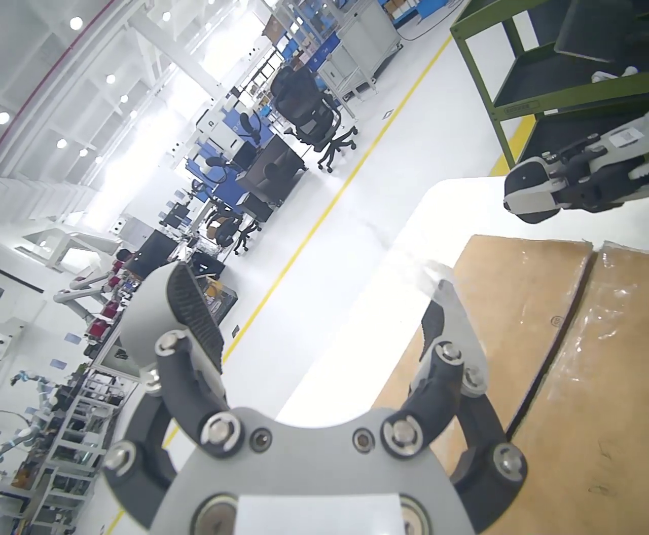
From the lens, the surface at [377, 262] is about 5 ft away.
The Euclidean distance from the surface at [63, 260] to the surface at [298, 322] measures 23 ft.
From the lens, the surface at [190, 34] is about 16 ft away.
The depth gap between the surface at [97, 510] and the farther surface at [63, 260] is 9 ft.
